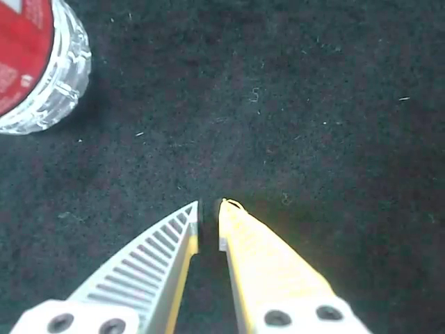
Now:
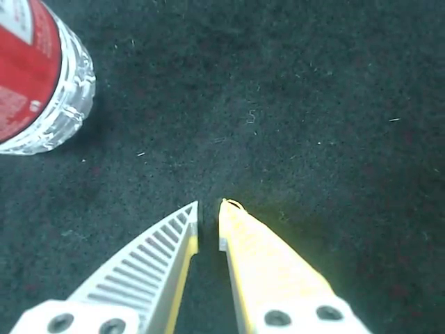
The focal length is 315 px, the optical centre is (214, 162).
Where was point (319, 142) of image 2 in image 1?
[325, 122]
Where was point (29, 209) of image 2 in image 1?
[25, 190]
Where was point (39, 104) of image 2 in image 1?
[30, 79]
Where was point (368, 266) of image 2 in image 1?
[372, 249]
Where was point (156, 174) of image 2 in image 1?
[156, 155]
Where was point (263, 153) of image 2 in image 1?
[267, 133]
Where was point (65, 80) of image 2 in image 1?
[58, 55]
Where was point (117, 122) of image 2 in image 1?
[114, 101]
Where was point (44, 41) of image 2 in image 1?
[34, 10]
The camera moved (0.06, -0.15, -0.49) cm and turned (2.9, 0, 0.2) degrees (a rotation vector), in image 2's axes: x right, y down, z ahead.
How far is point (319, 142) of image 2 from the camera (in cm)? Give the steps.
Match in image 1: (325, 122)
Lens distortion: small
Without the rotation = (325, 122) rotated by (-2.9, 0, -0.2) degrees = (324, 138)
Parallax in x = 324 - 319 = 5 px, too small to triangulate
Depth ≈ 14.0 cm
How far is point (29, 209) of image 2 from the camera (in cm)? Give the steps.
Match in image 1: (25, 190)
Lens distortion: small
Without the rotation = (25, 190) rotated by (-2.9, 0, -0.2) degrees = (24, 207)
Parallax in x = 24 - 29 = -5 px, too small to triangulate
Depth ≈ 14.2 cm
